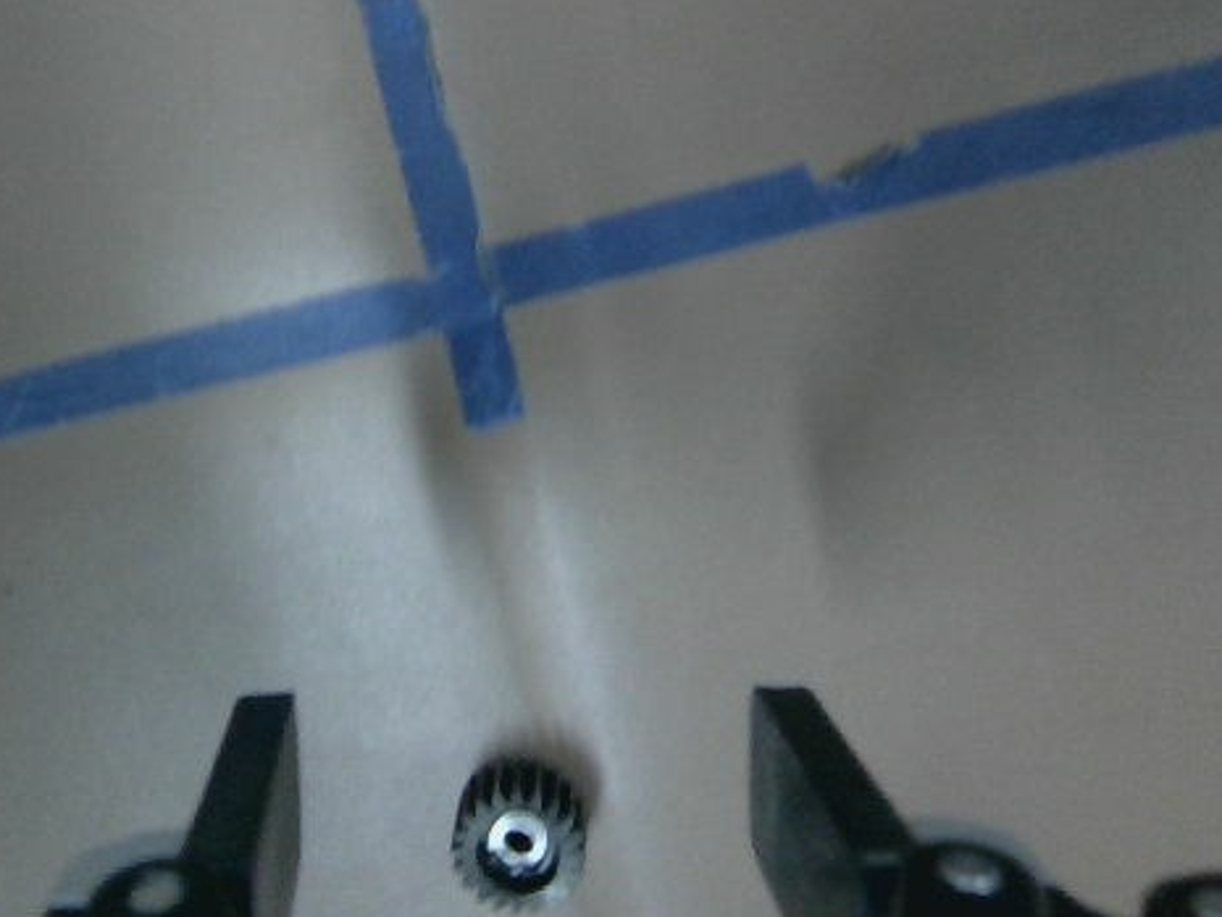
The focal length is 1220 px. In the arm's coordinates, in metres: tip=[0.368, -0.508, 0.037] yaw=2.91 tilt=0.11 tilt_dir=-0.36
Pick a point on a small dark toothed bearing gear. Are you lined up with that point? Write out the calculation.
Small dark toothed bearing gear: pixel (521, 839)
Spot straight below the gripper: (532, 636)
Error right in the image: about -0.002 m
Error up in the image: about -0.035 m
Image right, in the arm's axes = (cos(yaw), sin(yaw)) = (cos(2.91), sin(2.91)) = (-0.973, 0.230)
Image up, in the arm's axes = (-sin(yaw), cos(yaw)) = (-0.230, -0.973)
Move = error right * image right + error up * image up = -0.002 * (-0.973, 0.230) + (-0.035) * (-0.230, -0.973) = (0.010, 0.034) m
New position = tip + move = (0.368, -0.508) + (0.010, 0.034) = (0.378, -0.474) m
Length of the move = sqrt(0.010^2 + 0.034^2) = 0.035 m
Lined up (within 0.02 m)? 0.035 >= 0.02, so no
